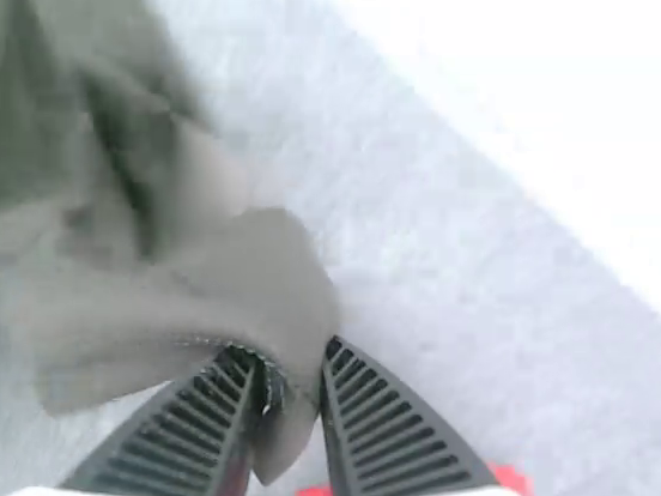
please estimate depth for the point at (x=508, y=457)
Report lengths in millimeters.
~385 mm
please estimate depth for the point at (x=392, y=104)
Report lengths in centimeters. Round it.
~44 cm
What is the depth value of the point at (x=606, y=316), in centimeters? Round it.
~47 cm
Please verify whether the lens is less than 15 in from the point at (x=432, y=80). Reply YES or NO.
NO
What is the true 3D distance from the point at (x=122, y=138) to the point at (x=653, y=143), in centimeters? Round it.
~39 cm
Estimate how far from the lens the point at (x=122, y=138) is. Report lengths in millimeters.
~310 mm
